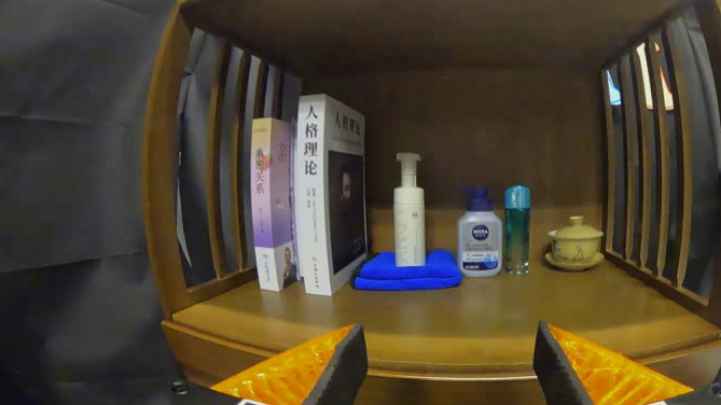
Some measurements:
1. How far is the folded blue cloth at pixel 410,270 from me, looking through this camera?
0.433 metres
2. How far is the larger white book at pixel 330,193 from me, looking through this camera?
0.428 metres
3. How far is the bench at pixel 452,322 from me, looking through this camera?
0.320 metres
